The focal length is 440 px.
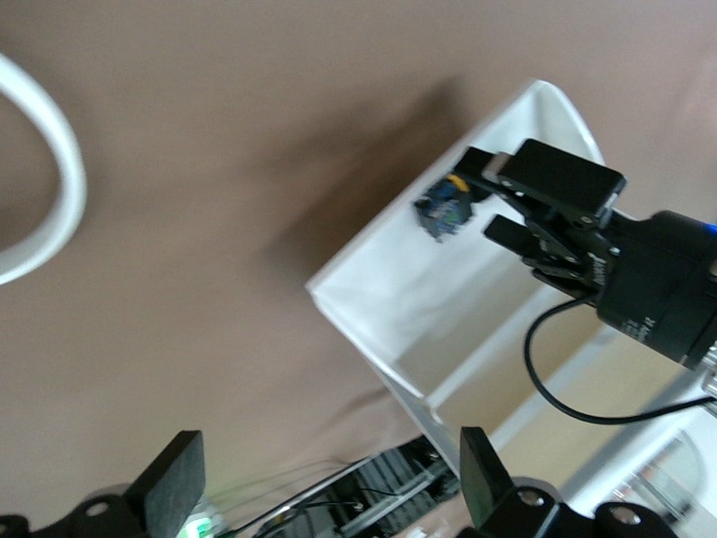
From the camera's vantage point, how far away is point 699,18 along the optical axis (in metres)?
0.566

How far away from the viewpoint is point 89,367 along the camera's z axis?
0.376 meters

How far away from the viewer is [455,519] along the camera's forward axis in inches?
40.65

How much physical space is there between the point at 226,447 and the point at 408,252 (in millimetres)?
365

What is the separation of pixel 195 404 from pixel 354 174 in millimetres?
305

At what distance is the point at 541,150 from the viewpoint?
0.285 m

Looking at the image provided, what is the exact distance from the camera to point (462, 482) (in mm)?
147

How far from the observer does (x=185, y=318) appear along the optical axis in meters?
0.401

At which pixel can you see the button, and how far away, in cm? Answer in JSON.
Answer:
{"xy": [447, 205], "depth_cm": 34.9}

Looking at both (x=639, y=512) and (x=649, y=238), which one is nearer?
(x=639, y=512)

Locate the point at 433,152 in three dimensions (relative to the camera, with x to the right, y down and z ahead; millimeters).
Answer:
(73, -125, 449)

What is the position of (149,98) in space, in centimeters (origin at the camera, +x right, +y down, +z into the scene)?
(-13.8, -11.4, 28.0)

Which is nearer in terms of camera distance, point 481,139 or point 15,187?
point 15,187

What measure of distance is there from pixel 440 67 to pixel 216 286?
0.934ft

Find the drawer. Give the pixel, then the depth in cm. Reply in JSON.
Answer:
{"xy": [369, 279], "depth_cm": 39.2}

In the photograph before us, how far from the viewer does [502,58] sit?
423mm

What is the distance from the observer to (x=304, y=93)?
13.21 inches

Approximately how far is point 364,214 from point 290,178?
0.329 ft

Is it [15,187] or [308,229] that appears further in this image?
[308,229]
